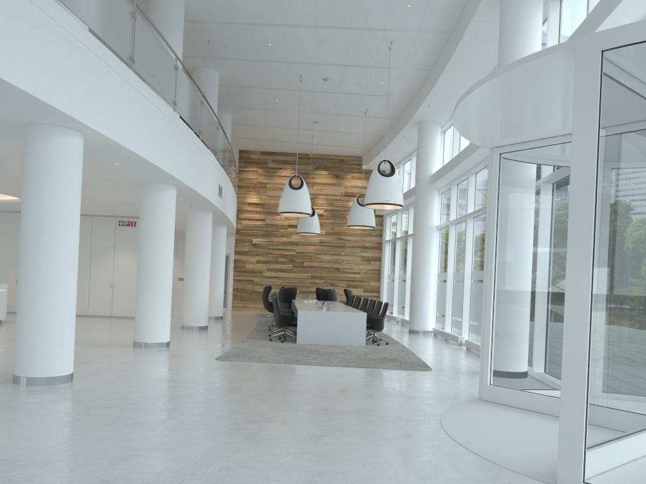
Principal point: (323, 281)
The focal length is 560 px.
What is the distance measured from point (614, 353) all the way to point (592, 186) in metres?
1.14

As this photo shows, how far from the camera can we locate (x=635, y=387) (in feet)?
12.0

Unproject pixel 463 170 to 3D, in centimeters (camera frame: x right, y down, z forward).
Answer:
(349, -273, 1385)

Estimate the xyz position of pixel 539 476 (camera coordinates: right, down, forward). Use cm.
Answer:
(161, 145, 416)

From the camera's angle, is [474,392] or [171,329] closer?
[474,392]

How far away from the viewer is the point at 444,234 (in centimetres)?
1642

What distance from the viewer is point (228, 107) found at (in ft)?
57.4

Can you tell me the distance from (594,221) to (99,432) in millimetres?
4269

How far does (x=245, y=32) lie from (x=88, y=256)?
861 centimetres

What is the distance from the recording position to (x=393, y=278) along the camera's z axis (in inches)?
882

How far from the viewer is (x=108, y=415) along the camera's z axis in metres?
5.38

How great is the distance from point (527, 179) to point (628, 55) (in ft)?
9.45

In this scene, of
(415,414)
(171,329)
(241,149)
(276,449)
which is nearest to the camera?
(276,449)

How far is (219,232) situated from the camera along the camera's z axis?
18097 mm

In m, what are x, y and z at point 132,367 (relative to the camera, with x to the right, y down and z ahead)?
(-2.80, 1.27, 8.23)

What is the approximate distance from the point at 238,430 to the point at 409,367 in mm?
4847

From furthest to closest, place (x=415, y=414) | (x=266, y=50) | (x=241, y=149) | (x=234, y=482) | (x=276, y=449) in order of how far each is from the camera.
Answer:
(x=241, y=149) → (x=266, y=50) → (x=415, y=414) → (x=276, y=449) → (x=234, y=482)

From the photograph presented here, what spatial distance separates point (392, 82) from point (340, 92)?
1.63 metres

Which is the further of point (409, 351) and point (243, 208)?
point (243, 208)

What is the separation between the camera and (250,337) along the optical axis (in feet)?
42.3

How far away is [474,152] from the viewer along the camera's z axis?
11961mm

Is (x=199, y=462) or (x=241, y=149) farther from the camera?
(x=241, y=149)

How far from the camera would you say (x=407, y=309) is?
2008 cm
